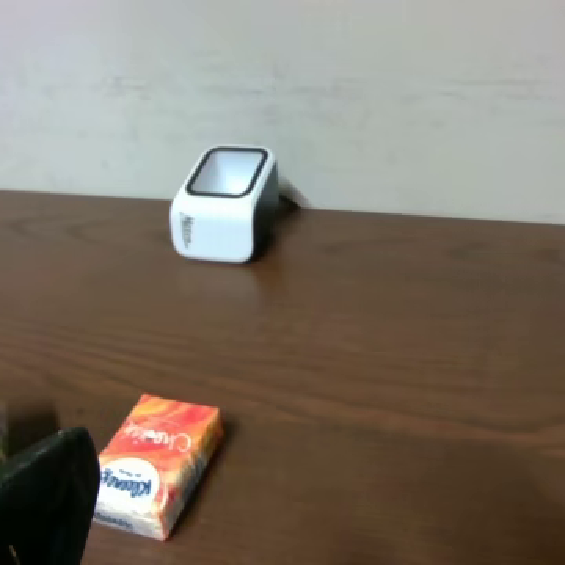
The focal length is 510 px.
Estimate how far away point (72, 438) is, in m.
0.085
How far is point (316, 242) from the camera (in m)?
0.555
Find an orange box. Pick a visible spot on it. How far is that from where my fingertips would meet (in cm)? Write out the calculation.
Where the fingertips would meet: pixel (345, 467), depth ≈ 9.5 cm
Orange box: pixel (157, 452), depth ≈ 27.3 cm
Ahead = object depth - fingertip depth = 27.3 - 9.5 = 17.8 cm
Right of the fingertips ≈ -10.1 cm
Down from the fingertips ≈ 5.8 cm
Total distance = sqrt(ahead^2 + right^2 + down^2) = sqrt(17.8^2 + (-10.1)^2 + 5.8^2) = 21.3 cm
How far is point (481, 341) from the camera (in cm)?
40.0
